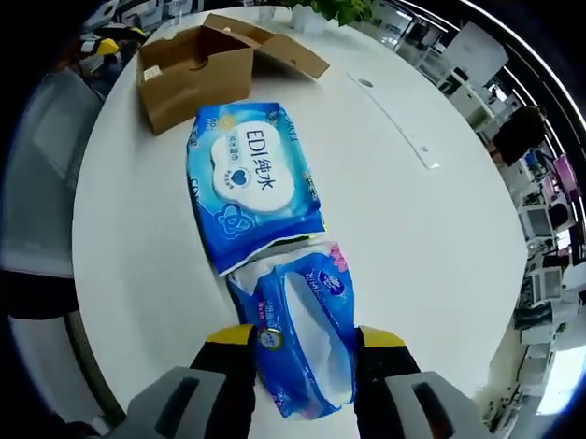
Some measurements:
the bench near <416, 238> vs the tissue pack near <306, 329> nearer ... the tissue pack
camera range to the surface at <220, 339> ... 81 millimetres
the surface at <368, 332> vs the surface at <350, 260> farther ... the surface at <350, 260>
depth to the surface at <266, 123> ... 204 millimetres
